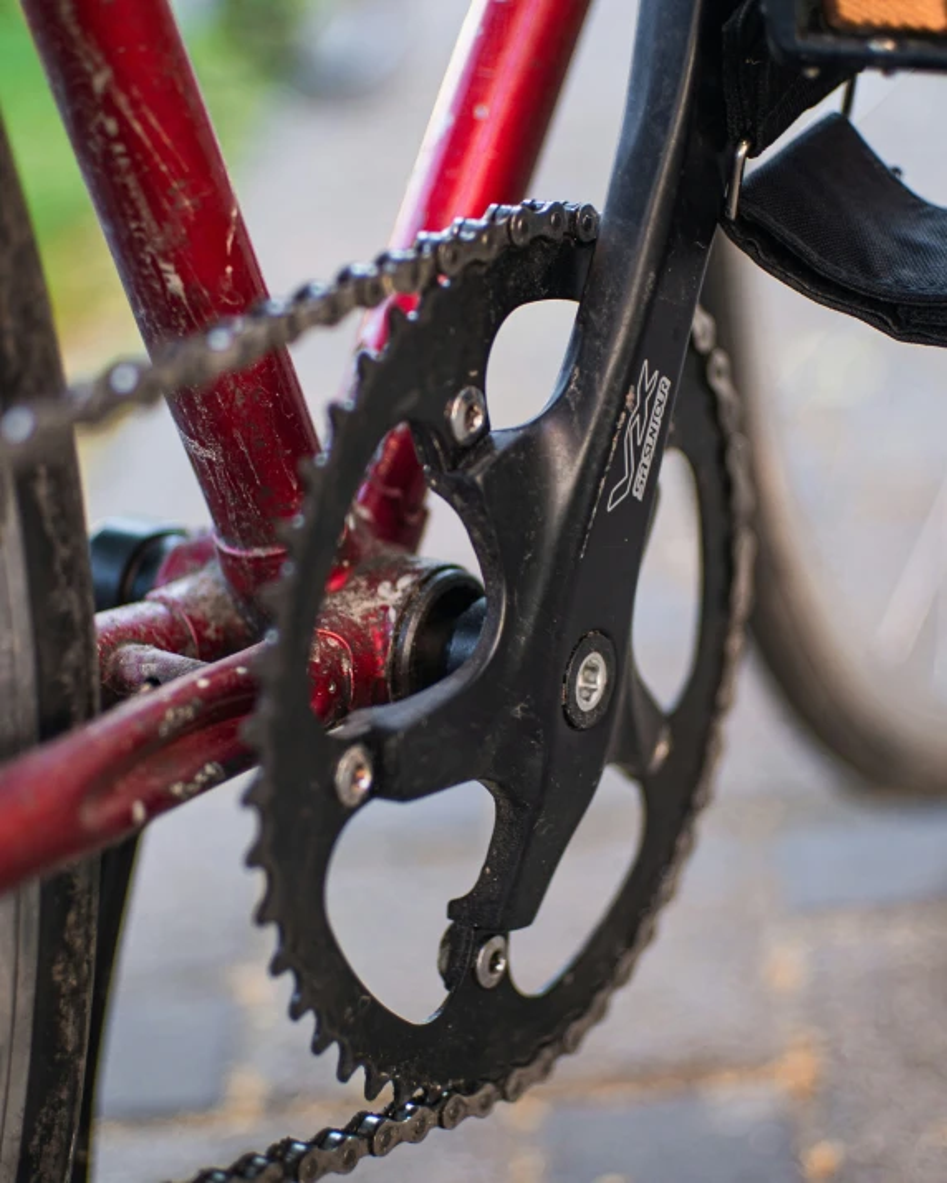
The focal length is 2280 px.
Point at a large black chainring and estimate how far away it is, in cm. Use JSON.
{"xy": [315, 751], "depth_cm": 47.3}
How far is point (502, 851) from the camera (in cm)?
54.6
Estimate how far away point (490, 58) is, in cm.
59.1
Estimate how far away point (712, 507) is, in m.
0.64
